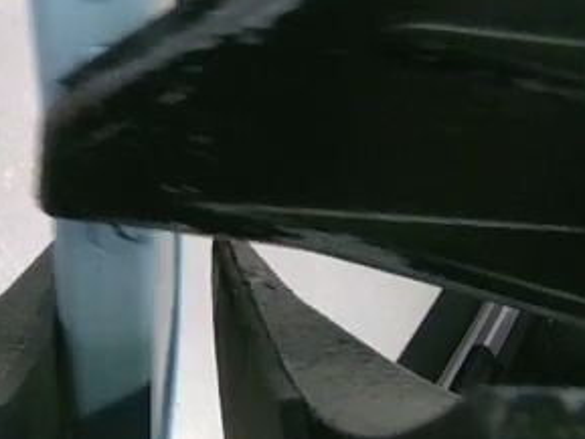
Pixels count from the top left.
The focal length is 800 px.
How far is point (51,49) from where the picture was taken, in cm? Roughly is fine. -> 8
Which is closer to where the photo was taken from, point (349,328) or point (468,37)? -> point (468,37)
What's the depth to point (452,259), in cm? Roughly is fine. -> 9
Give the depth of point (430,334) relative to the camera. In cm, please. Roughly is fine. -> 42
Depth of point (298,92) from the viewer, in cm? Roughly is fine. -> 8
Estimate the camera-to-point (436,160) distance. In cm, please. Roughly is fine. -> 8
